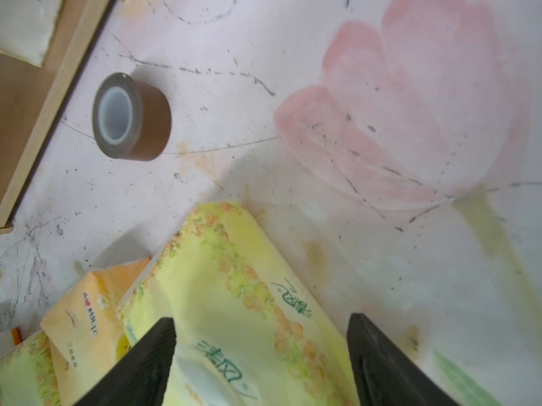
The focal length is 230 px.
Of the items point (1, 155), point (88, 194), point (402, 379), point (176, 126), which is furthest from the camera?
point (1, 155)

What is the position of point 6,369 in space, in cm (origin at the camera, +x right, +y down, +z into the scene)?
(-22.4, 13.2, 18.3)

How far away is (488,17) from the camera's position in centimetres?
10.0

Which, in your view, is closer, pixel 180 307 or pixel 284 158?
pixel 180 307

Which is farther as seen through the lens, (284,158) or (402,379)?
(284,158)

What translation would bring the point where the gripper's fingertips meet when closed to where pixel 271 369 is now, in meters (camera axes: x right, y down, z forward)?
(0.004, 0.016, 0.000)

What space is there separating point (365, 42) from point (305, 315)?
0.130m

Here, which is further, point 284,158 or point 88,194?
point 88,194

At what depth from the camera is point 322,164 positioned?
0.424ft

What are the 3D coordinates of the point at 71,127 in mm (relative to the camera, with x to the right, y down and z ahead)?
(-203, -72, 220)

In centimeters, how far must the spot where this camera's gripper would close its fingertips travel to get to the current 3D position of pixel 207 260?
3.6

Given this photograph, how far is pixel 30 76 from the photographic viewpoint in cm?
20.7

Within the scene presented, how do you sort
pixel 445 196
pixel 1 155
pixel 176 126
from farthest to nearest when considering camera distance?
pixel 1 155, pixel 176 126, pixel 445 196

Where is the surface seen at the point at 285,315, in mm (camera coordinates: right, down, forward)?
(6, 46, 101)

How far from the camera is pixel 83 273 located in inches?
8.82

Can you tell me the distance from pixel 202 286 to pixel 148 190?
113mm

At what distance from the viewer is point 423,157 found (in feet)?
0.367

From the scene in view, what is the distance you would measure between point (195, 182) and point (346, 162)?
4.08 inches

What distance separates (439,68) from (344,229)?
0.270 ft

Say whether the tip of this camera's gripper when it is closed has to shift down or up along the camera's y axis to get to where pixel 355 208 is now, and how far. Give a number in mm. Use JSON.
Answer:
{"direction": "up", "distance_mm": 46}

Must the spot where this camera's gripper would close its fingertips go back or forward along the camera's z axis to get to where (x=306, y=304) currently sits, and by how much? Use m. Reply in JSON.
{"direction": "forward", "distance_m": 0.019}

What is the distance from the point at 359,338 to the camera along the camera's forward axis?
0.091 m

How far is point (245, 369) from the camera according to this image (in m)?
0.098

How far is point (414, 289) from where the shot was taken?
0.382ft

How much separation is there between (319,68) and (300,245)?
3.72 inches

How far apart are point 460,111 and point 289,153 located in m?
0.081

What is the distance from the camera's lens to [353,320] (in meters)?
0.096
